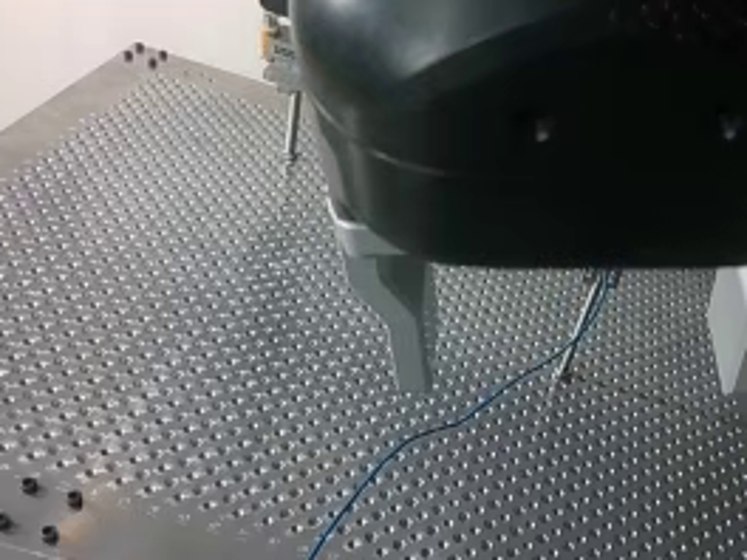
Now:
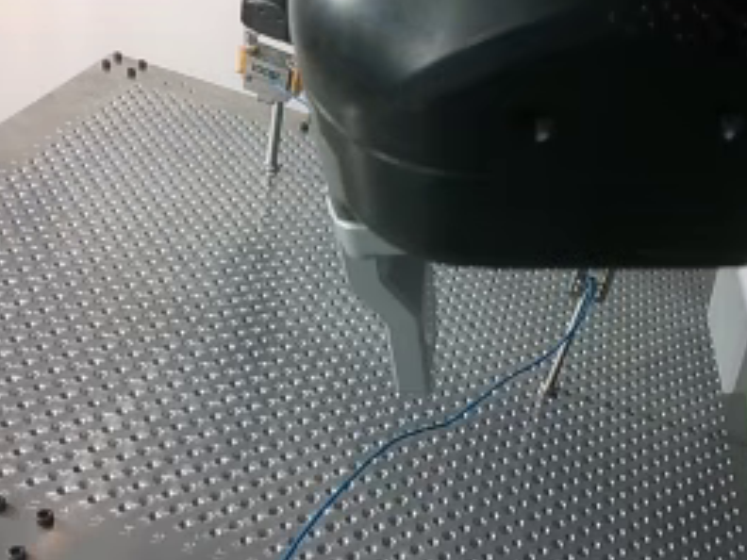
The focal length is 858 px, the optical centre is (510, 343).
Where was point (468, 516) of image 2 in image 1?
[483, 498]
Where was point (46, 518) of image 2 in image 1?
[76, 500]
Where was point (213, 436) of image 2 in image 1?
[235, 420]
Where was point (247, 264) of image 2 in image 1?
[267, 252]
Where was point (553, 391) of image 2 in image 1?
[566, 376]
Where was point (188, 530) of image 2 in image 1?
[212, 510]
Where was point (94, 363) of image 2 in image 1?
[120, 349]
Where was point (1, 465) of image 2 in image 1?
[32, 448]
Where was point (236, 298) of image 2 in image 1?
[256, 285]
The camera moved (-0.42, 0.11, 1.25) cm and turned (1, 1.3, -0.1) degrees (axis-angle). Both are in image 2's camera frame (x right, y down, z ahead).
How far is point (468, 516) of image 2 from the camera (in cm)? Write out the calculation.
Same point in image 1: (483, 498)
Lens distortion: small
Without the rotation = (483, 498) rotated by (-1, -1.3, 0.1) degrees = (463, 514)
Parallax in x = 463 - 468 = -5 px, too small to triangulate
Estimated depth ~ 63.5 cm
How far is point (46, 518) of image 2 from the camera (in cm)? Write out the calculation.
Same point in image 1: (76, 500)
Lens distortion: small
Without the rotation = (76, 500) rotated by (-1, -1.3, 0.1) degrees = (49, 517)
Parallax in x = 49 - 46 = 3 px, too small to triangulate
Estimated depth ~ 53.5 cm
